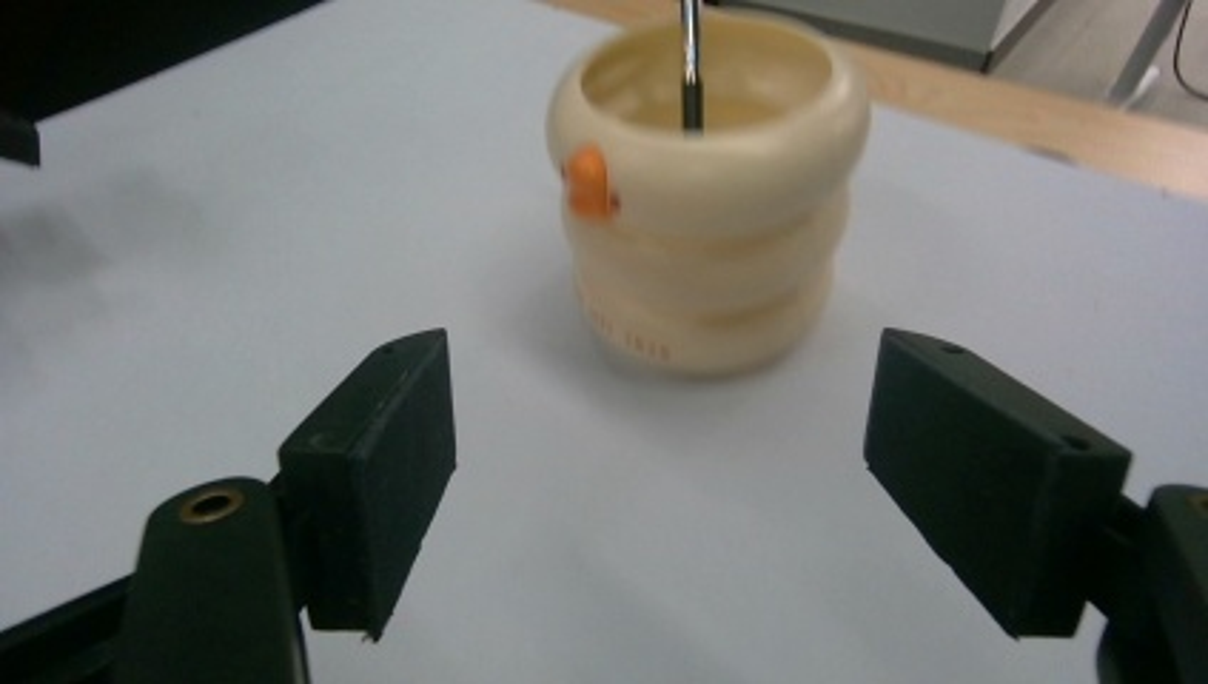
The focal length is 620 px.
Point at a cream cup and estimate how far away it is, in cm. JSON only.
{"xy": [710, 200], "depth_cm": 17.1}
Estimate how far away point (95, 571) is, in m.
0.214
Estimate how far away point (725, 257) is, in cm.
18.7
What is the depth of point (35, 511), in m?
0.232
